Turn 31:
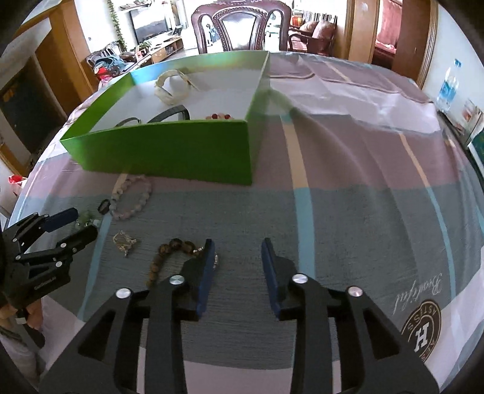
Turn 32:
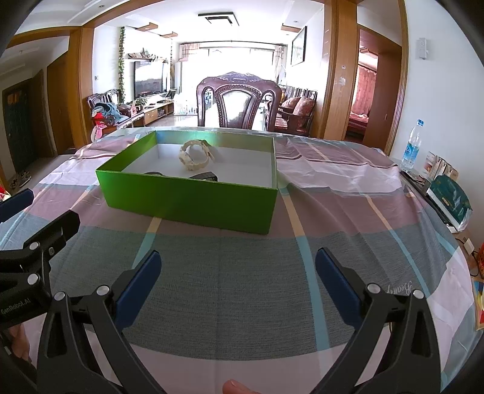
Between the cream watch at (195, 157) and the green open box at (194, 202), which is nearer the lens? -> the green open box
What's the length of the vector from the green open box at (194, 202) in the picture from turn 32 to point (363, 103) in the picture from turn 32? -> 621 centimetres
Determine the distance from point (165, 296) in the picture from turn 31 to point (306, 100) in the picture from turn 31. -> 30 centimetres
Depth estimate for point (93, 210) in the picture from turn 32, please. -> 26 centimetres
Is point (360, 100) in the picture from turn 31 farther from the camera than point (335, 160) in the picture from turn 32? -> no
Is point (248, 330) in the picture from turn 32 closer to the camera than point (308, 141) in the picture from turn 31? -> yes
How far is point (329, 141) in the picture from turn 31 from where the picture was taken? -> 19 centimetres
